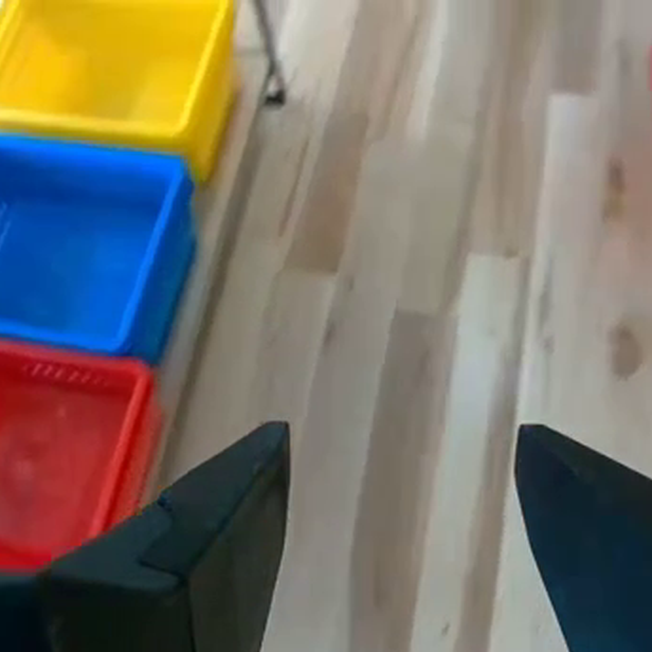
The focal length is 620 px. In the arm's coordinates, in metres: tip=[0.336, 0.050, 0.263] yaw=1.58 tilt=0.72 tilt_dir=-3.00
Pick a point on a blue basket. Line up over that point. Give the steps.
Blue basket: at (40, 254)
Spot straight below the gripper: (430, 544)
Offset right in the image ~ -0.244 m
Offset up in the image ~ 0.176 m
Image right, in the arm's axes = (cos(yaw), sin(yaw)) = (cos(1.58), sin(1.58)) = (-0.009, 1.000)
Image up, in the arm's axes = (-sin(yaw), cos(yaw)) = (-1.000, -0.009)
Move = offset right * image right + offset up * image up = -0.244 * (-0.009, 1.000) + 0.176 * (-1.000, -0.009) = (-0.174, -0.246) m
New position = tip + move = (0.336, 0.050) + (-0.174, -0.246) = (0.162, -0.196) m
Length of the move = sqrt((-0.174)**2 + (-0.246)**2) = 0.301 m
Lined up before the move (within 0.02 m)? 0.301 >= 0.02, so no
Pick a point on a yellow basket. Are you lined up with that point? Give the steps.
Yellow basket: at (103, 72)
Spot straight below the gripper: (430, 544)
Offset right in the image ~ -0.222 m
Offset up in the image ~ 0.322 m
Image right, in the arm's axes = (cos(yaw), sin(yaw)) = (cos(1.58), sin(1.58)) = (-0.009, 1.000)
Image up, in the arm's axes = (-sin(yaw), cos(yaw)) = (-1.000, -0.009)
Move = offset right * image right + offset up * image up = -0.222 * (-0.009, 1.000) + 0.322 * (-1.000, -0.009) = (-0.320, -0.225) m
New position = tip + move = (0.336, 0.050) + (-0.320, -0.225) = (0.016, -0.175) m
Length of the move = sqrt((-0.320)**2 + (-0.225)**2) = 0.391 m
Lined up (within 0.02 m)? 0.391 >= 0.02, so no
